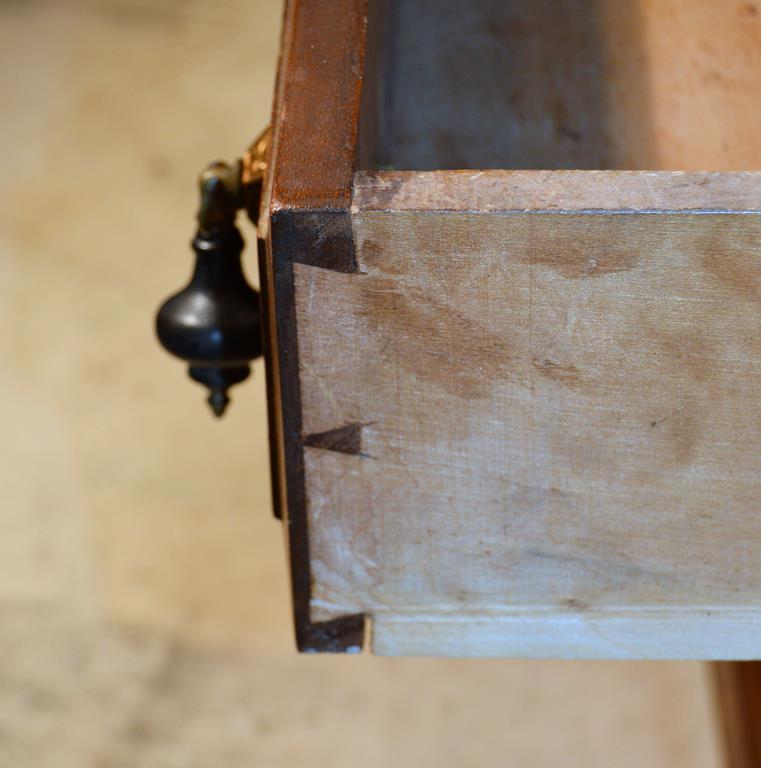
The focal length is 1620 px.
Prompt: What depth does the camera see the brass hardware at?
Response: 347 millimetres

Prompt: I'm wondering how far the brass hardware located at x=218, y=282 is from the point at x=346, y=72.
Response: 80 millimetres

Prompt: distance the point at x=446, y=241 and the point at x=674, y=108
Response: 132 millimetres

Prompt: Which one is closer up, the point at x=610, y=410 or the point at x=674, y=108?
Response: The point at x=610, y=410

